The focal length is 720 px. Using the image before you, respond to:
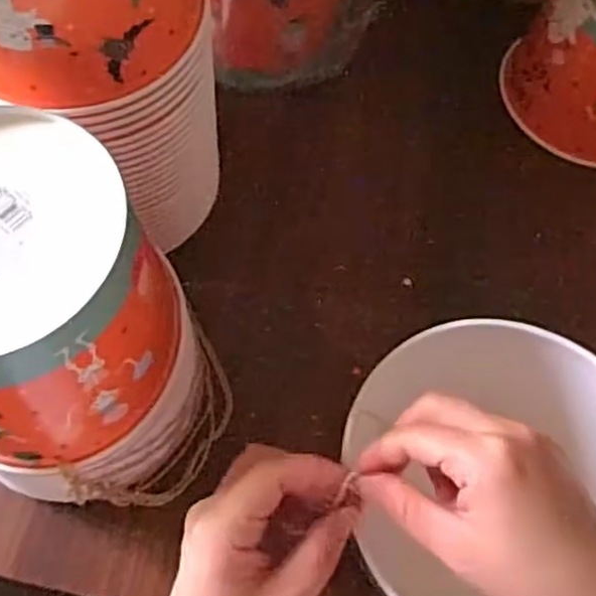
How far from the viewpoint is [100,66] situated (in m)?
0.361

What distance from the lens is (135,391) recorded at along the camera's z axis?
0.387 meters

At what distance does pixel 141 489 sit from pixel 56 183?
230 mm

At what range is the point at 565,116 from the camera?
58.9cm

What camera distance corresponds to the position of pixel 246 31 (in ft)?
1.843

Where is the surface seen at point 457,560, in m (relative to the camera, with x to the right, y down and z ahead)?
(0.063, 0.105, 0.315)

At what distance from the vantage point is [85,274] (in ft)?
1.000

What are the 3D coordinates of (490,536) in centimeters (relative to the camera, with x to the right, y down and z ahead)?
(7.4, 9.2, 30.5)

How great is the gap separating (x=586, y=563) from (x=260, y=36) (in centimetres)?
43.6

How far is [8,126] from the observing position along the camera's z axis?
0.333 metres

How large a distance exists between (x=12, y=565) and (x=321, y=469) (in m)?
0.252

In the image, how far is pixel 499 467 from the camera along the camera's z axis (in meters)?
0.301

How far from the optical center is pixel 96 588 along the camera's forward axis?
46.4 cm

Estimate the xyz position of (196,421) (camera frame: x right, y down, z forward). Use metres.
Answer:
(-0.072, 0.082, 0.502)

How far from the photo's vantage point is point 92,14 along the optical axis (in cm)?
33.4

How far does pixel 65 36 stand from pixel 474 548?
0.971ft

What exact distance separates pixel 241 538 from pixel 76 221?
157 mm

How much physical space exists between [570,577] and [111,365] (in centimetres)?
21.2
